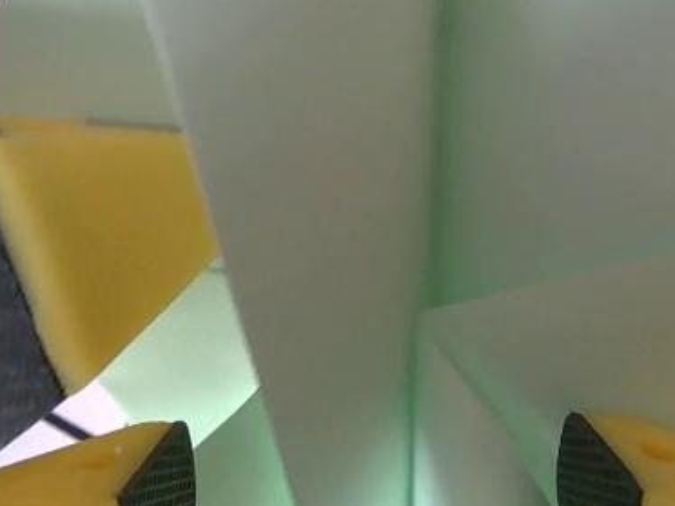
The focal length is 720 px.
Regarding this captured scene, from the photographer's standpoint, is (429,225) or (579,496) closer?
(579,496)

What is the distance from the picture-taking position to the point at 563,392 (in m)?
0.10

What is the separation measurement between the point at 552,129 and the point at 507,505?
0.180 ft

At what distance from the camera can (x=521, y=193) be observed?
101 mm

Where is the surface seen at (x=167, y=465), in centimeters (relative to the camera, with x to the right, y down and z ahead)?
(-2.0, 2.5, 8.8)

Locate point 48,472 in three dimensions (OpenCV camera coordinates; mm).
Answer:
(-31, 23, 79)

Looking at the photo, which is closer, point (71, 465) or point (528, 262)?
point (71, 465)

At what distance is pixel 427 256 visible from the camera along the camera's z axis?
4.34 inches

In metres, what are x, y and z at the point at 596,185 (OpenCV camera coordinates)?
(0.035, -0.009, 0.095)

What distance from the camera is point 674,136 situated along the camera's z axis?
89mm

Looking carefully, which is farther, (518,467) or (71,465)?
(518,467)

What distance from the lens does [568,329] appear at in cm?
10.1

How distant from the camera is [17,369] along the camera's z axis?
94 mm

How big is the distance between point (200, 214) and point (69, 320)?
25mm

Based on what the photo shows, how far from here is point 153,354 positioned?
0.14 meters

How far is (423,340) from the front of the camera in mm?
111

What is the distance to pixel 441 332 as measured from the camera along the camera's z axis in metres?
0.11

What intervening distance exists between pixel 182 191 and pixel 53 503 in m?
0.05

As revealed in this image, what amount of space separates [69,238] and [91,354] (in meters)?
0.02

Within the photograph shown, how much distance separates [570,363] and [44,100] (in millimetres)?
92
